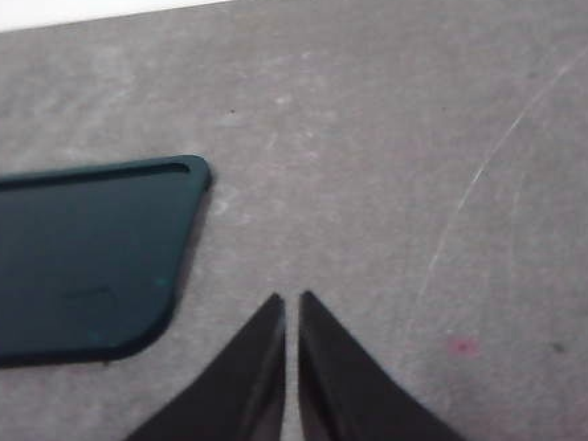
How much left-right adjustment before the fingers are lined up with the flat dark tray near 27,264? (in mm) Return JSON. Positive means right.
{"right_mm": -149}

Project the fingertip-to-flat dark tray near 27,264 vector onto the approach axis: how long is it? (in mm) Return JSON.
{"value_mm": 195}

